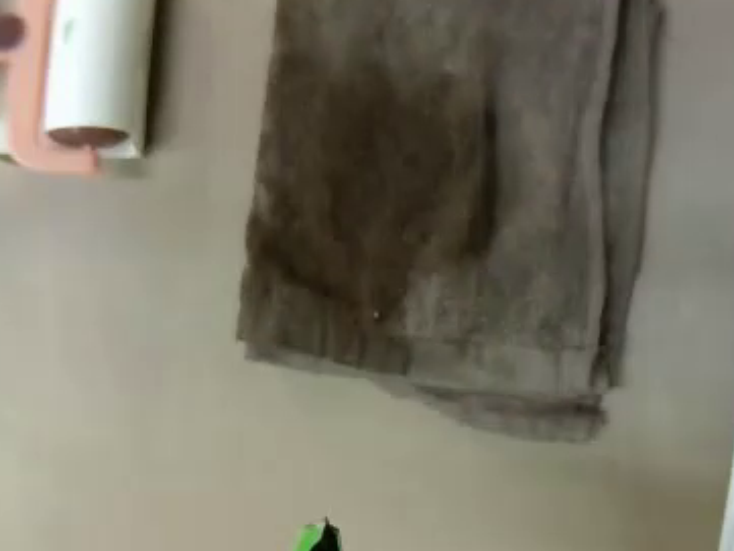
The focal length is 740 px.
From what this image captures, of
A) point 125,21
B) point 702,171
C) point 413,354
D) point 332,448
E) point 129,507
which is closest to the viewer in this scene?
point 702,171

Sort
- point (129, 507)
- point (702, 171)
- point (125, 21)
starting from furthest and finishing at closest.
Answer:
point (129, 507), point (125, 21), point (702, 171)

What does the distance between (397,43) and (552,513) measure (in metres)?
0.180

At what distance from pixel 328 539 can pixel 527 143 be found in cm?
16.1

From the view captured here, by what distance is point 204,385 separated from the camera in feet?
1.119

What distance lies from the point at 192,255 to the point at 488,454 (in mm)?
171

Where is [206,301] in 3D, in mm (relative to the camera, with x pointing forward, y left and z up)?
(341, 75, -12)

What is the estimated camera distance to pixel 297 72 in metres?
0.296

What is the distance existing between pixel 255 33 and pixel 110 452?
0.233m

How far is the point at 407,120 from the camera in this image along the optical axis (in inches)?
10.67

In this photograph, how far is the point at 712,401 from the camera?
0.216 metres

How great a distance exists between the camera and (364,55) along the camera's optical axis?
0.279m

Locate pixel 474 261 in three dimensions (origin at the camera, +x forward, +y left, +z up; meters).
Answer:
(0.251, -0.037, 0.005)

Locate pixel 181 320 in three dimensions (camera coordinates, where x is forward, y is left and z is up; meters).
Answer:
(0.350, 0.089, -0.021)

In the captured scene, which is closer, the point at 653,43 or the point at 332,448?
the point at 653,43

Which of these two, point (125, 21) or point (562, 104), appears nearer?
point (562, 104)

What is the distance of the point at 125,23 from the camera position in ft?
1.106

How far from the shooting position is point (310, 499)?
0.305m

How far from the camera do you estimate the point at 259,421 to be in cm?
32.1

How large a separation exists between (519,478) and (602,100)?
133mm

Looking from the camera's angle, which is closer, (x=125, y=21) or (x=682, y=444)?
(x=682, y=444)

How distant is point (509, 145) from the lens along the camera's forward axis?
0.800 ft
